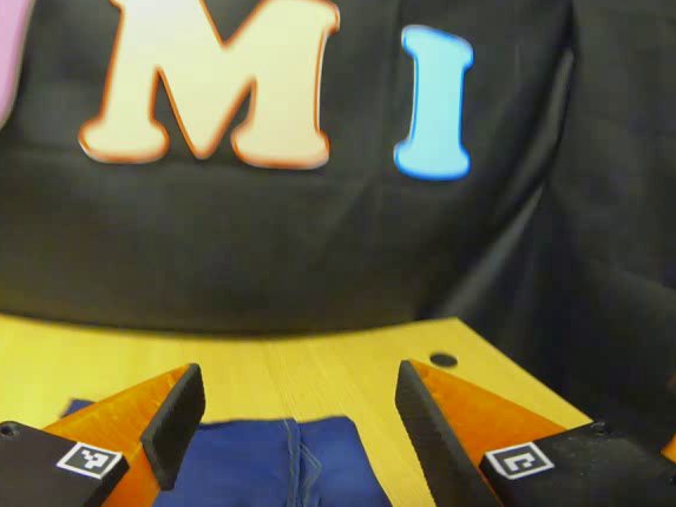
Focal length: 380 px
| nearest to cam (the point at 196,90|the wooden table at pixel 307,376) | the point at 196,90 |
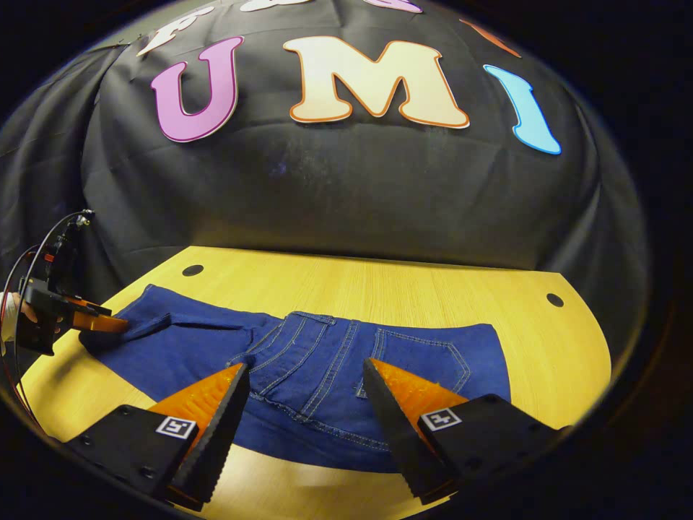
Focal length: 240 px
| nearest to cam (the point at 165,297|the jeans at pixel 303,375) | the jeans at pixel 303,375 |
